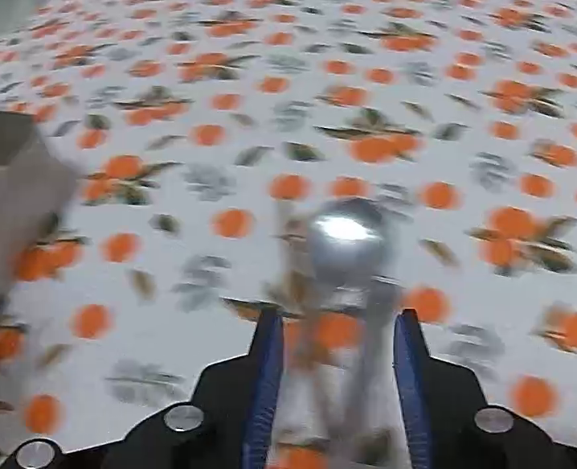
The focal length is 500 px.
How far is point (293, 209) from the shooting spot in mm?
279

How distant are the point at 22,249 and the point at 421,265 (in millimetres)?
232

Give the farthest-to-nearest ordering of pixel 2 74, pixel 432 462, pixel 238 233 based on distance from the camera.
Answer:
pixel 2 74, pixel 238 233, pixel 432 462

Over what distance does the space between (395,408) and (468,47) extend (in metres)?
0.310

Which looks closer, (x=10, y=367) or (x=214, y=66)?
(x=10, y=367)

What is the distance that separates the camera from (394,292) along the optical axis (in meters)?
0.236

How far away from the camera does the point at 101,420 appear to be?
0.685ft

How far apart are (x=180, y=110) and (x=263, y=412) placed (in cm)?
30.3

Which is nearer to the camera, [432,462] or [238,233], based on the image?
[432,462]

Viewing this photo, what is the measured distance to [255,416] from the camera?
85 millimetres

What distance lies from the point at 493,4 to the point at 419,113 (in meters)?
0.216

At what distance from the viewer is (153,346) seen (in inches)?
9.13

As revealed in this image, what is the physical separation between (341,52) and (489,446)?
364 millimetres

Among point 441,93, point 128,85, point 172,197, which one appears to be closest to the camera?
point 172,197

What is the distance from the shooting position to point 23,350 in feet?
0.774

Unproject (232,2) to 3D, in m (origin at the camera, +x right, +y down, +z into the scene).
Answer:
(-0.063, -0.240, 0.475)

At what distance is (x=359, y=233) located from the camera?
0.772ft

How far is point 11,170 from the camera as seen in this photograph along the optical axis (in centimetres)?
25.2

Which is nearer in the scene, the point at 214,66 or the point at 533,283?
the point at 533,283

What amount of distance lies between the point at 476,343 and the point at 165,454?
17.8 cm

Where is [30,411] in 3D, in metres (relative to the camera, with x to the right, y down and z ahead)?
(-0.130, 0.089, 0.213)

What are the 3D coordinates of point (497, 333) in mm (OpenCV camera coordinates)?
(97, 48, 214)

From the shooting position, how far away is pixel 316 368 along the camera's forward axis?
21.7 cm
